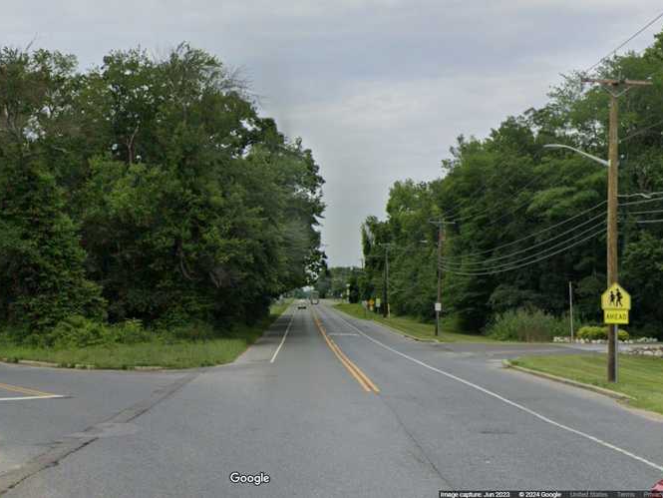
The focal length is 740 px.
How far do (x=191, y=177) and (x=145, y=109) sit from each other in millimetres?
9507

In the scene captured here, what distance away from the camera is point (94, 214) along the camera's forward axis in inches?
1652

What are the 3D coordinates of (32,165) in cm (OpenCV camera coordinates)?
(-1476, -413, 3646)

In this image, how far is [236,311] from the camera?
165 feet

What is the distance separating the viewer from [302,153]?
7332 centimetres

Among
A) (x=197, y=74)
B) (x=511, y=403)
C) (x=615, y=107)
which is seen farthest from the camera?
(x=197, y=74)

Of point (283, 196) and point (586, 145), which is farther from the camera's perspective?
point (586, 145)

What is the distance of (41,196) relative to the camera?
3667cm

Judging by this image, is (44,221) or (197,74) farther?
(197,74)

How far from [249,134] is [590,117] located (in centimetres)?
3023

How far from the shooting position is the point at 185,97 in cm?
4534

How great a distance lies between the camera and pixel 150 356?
2979cm

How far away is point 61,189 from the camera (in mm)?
37859

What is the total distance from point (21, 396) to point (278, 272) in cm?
2993

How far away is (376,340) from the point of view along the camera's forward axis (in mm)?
50990

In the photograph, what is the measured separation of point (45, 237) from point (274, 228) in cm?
1487

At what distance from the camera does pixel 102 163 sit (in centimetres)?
4420

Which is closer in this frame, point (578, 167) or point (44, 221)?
point (44, 221)

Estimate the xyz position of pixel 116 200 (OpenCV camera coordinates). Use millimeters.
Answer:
(-11828, -2683, 40571)

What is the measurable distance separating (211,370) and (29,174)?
16258mm

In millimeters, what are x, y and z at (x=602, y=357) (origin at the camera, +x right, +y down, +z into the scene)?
(13365, 5356, 36330)

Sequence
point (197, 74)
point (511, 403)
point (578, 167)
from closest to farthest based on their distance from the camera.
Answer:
point (511, 403) → point (197, 74) → point (578, 167)

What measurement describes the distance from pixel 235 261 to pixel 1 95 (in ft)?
50.8
